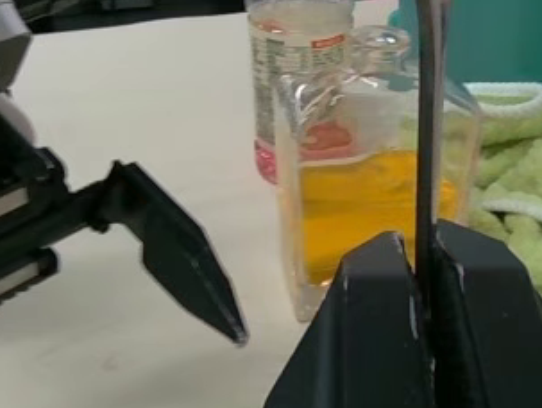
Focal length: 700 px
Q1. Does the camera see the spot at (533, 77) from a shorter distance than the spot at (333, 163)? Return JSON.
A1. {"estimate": false}

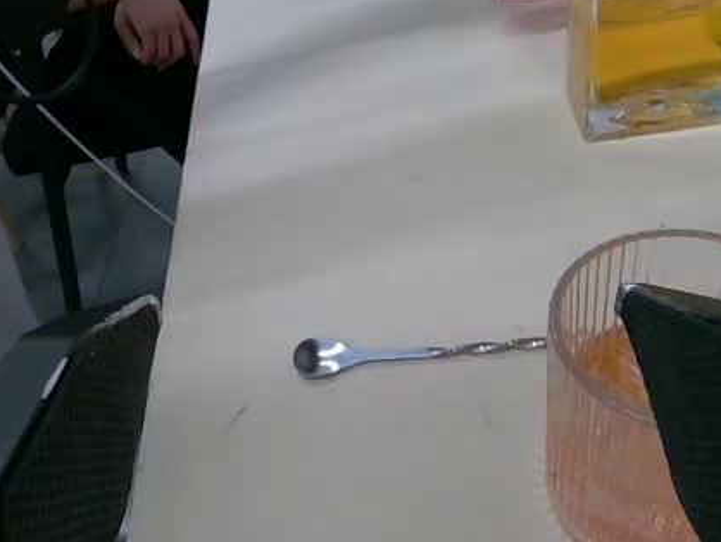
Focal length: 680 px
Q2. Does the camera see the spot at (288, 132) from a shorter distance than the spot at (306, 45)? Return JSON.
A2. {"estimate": true}

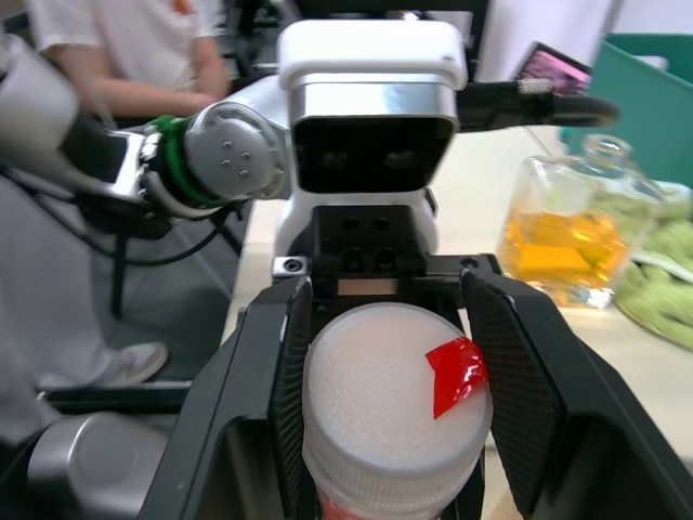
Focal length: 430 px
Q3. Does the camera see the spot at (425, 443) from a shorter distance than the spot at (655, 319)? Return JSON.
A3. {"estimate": true}

